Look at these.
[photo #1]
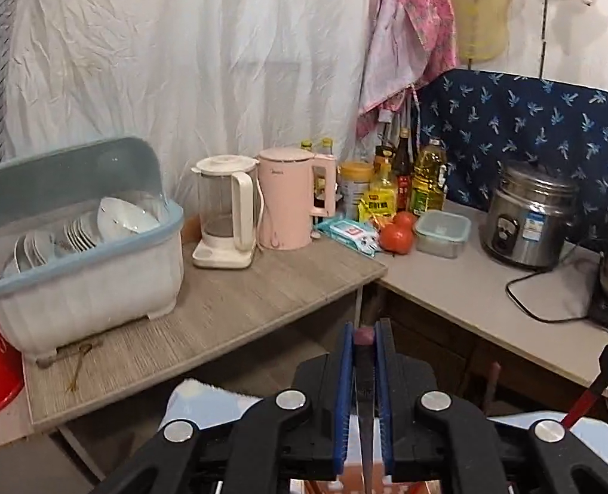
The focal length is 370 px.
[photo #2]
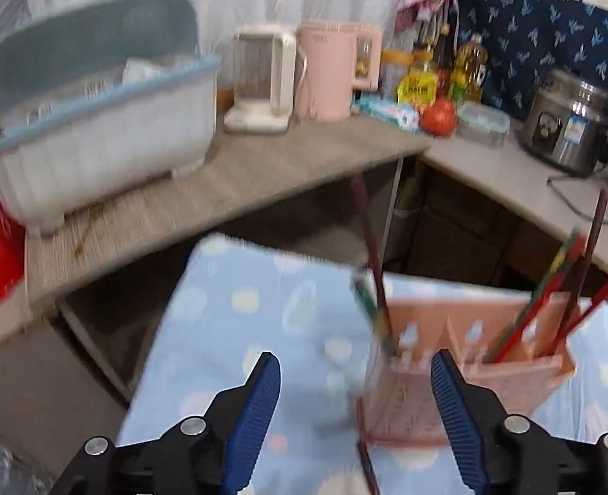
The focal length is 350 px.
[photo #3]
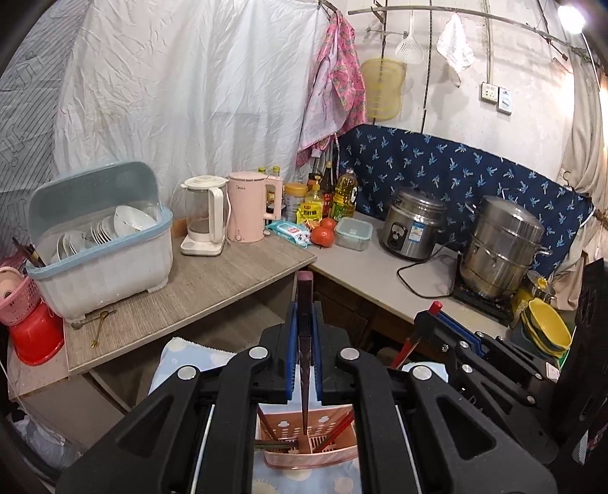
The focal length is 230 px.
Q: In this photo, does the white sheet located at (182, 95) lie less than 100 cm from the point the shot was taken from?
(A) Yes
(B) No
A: A
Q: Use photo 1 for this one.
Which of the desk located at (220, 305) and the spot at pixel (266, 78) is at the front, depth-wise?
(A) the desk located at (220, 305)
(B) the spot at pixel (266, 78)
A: A
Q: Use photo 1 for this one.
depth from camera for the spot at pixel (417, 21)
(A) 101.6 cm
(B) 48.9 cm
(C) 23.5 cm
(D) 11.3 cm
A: A
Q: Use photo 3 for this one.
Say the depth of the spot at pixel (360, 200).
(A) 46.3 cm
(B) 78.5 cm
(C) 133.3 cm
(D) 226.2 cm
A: C
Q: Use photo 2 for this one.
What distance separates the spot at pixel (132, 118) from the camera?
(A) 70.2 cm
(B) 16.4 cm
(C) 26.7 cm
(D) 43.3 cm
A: D
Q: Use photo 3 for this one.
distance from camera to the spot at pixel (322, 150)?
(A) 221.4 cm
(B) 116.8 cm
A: B
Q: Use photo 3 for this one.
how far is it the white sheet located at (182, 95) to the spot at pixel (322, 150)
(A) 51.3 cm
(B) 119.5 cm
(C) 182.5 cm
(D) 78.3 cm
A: D
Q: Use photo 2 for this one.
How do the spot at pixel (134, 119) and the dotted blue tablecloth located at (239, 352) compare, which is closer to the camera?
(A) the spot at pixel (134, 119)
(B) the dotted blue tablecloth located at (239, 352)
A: B
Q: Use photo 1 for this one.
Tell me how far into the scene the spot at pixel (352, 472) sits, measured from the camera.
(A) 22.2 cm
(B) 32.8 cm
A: B
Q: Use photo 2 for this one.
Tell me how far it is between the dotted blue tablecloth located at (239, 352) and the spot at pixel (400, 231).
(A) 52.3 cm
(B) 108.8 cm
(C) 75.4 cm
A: C
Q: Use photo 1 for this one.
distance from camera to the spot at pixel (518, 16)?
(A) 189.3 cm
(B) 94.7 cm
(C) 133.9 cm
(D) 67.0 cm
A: B
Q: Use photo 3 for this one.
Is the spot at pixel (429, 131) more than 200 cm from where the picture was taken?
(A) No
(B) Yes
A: A
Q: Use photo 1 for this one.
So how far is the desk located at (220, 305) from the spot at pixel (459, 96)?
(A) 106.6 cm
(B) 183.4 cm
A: A
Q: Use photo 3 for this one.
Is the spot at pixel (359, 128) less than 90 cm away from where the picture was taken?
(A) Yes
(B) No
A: B
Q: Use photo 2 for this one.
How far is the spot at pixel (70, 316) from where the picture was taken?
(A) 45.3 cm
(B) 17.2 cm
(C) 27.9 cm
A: A
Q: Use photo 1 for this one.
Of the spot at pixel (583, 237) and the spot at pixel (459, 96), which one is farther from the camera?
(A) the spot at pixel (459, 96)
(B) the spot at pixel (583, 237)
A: A
